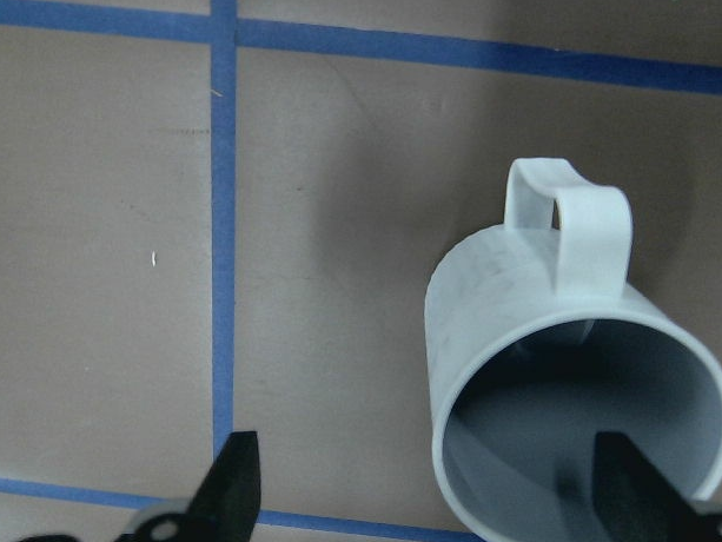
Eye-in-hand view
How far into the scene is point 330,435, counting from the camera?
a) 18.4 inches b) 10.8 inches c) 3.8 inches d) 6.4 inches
b
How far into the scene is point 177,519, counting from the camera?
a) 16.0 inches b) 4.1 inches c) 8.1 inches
b
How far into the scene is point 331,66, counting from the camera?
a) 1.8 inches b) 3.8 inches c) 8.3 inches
c
